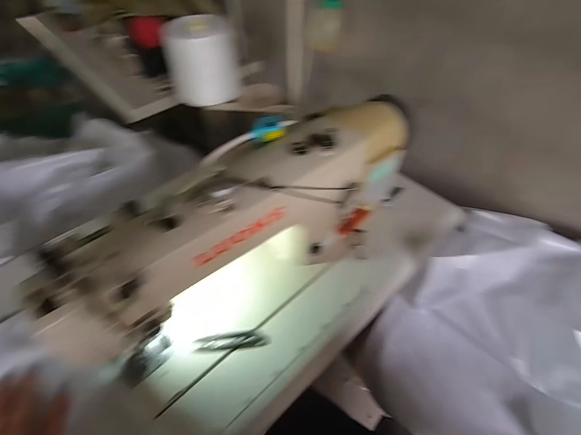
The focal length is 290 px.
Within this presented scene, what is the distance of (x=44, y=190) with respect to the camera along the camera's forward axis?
2.596ft

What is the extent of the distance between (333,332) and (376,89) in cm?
72.9

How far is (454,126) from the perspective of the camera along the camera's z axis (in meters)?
0.779

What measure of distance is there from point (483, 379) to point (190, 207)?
661 mm

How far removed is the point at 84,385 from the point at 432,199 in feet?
2.304

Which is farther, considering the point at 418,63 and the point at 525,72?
the point at 418,63

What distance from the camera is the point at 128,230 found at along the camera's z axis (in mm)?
316

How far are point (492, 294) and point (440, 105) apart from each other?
49.9 centimetres

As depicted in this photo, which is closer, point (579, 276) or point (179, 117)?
point (579, 276)

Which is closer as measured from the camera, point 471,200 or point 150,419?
point 150,419

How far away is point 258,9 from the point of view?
1.077m

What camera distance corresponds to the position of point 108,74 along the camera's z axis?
1068 mm

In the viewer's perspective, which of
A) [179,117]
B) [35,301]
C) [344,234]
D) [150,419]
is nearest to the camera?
[35,301]

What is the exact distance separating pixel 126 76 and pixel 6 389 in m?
0.950

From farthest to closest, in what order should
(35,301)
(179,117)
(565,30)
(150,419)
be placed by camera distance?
1. (179,117)
2. (565,30)
3. (150,419)
4. (35,301)

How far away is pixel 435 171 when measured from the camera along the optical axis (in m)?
0.825

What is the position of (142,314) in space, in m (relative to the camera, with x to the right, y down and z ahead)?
(-0.163, 0.107, 0.324)

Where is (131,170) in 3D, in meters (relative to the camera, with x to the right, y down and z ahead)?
(-0.465, -0.138, 0.860)

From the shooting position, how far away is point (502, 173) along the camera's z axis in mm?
690

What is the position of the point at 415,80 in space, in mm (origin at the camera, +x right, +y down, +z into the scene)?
(352, -384, 827)

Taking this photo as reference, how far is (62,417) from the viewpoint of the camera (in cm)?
38.4

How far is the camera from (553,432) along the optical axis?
522 mm

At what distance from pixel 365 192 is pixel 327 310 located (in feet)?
0.693
